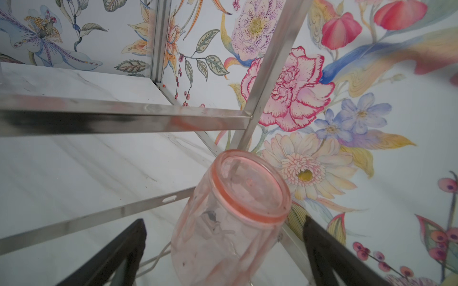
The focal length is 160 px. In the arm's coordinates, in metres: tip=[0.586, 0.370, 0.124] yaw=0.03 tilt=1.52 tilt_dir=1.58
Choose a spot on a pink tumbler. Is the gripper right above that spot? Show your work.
Pink tumbler: pixel (236, 211)
Where the gripper would land: (221, 226)
Gap right in the image ≈ 0.003 m
Gap up in the image ≈ 0.000 m
Image right, in the arm's axes = (cos(yaw), sin(yaw)) = (cos(0.03), sin(0.03)) = (1.000, 0.030)
Image up, in the arm's axes = (-sin(yaw), cos(yaw)) = (-0.030, 1.000)
Move = gap right * image right + gap up * image up = 0.003 * (1.000, 0.030) + 0.000 * (-0.030, 1.000) = (0.003, 0.000) m
Goal = tip + move = (0.586, 0.370) + (0.003, 0.000) = (0.589, 0.370) m
Distance to move = sqrt(0.003^2 + 0.000^2) = 0.003 m
Lined up (within 0.02 m)? 0.003 < 0.02, so yes
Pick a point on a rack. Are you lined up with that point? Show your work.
Rack: pixel (59, 115)
Where the gripper would land: (221, 226)
Gap right in the image ≈ -0.084 m
Gap up in the image ≈ 0.005 m
Image right, in the arm's axes = (cos(yaw), sin(yaw)) = (cos(0.03), sin(0.03)) = (1.000, 0.030)
Image up, in the arm's axes = (-sin(yaw), cos(yaw)) = (-0.030, 1.000)
Move = gap right * image right + gap up * image up = -0.084 * (1.000, 0.030) + 0.005 * (-0.030, 1.000) = (-0.084, 0.002) m
Goal = tip + move = (0.586, 0.370) + (-0.084, 0.002) = (0.502, 0.372) m
Distance to move = sqrt((-0.084)^2 + 0.002^2) = 0.084 m
Lined up (within 0.02 m)? 0.084 >= 0.02, so no
